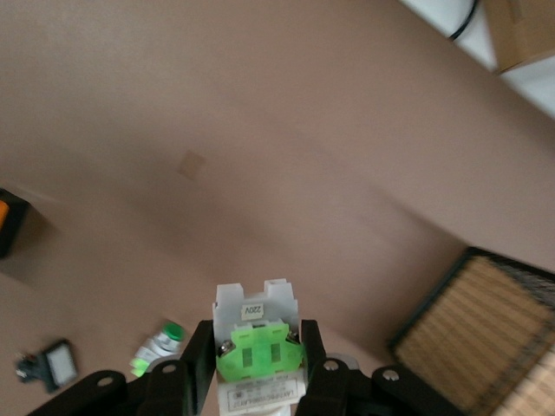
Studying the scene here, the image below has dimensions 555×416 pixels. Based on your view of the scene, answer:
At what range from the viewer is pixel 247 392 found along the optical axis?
0.446 ft

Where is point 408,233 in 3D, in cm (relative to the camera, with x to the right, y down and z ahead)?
(14.8, 2.5, 38.8)

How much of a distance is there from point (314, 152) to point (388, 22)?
0.162 meters

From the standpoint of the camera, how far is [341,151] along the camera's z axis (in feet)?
1.244

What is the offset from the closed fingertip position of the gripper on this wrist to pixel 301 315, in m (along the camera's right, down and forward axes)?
(0.035, 0.060, 0.235)

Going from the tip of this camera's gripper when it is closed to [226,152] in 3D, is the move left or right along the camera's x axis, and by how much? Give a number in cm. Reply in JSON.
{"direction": "left", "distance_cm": 5.0}

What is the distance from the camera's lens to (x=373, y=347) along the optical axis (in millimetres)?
401

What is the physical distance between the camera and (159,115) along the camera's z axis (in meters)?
0.378

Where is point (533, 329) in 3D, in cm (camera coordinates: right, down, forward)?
(19.9, 9.3, 26.2)

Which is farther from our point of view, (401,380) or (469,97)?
(469,97)

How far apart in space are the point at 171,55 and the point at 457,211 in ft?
1.209

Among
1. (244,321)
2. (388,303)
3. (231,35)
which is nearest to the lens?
(244,321)

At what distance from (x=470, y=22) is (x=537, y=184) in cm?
19.7

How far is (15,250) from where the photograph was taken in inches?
15.56

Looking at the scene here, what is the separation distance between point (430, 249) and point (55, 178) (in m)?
0.442

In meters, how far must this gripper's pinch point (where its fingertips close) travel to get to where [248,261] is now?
0.230

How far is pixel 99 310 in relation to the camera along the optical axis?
0.401 meters

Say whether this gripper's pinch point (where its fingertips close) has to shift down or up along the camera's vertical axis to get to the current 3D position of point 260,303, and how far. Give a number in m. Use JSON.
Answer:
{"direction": "up", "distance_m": 0.023}

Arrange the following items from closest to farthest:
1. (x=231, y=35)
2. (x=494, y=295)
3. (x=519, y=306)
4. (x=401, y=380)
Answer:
(x=401, y=380) → (x=519, y=306) → (x=494, y=295) → (x=231, y=35)

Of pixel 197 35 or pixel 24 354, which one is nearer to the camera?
pixel 197 35

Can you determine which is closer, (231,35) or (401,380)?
(401,380)

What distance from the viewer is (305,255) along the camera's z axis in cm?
39.2

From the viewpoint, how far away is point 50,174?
38.6 cm

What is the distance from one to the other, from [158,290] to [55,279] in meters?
0.125

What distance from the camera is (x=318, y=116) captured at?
0.376 meters

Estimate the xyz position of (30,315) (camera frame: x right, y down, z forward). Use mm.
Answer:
(-302, 126, 403)

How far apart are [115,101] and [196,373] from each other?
34.9 centimetres
